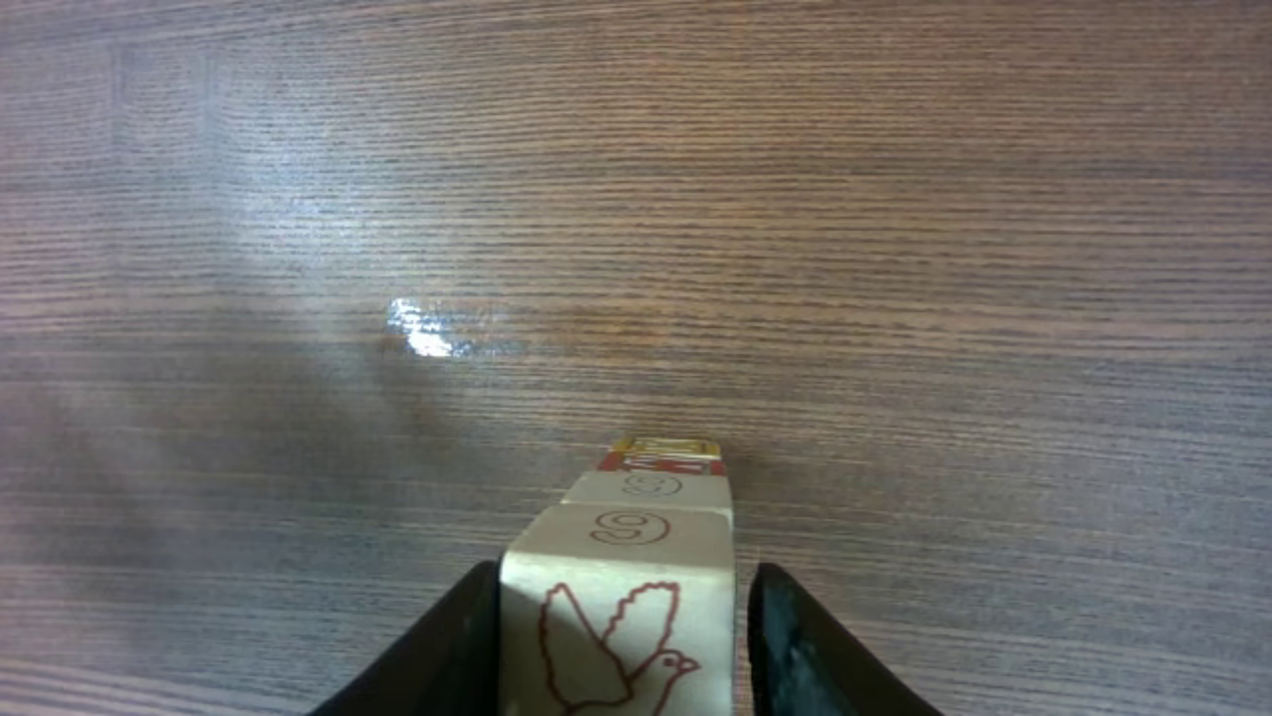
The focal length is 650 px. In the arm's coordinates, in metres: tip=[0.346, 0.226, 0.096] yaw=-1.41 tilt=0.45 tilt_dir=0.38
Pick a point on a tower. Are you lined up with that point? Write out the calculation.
Tower: at (621, 595)
Where the gripper would land: (628, 593)
Error right in the picture ≈ 0.001 m
Error up in the picture ≈ 0.004 m
Picture right, in the arm's axes = (cos(yaw), sin(yaw)) = (cos(-1.41), sin(-1.41)) = (0.160, -0.987)
Picture up, in the arm's axes = (-sin(yaw), cos(yaw)) = (0.987, 0.160)
Move = error right × picture right + error up × picture up = 0.001 × (0.160, -0.987) + 0.004 × (0.987, 0.160) = (0.004, 0.000) m
New position = tip + move = (0.346, 0.226) + (0.004, 0.000) = (0.350, 0.226) m
Length of the move = √(0.004² + 0.000²) = 0.004 m
Lined up (within 0.02 m)? 0.004 < 0.02, so yes
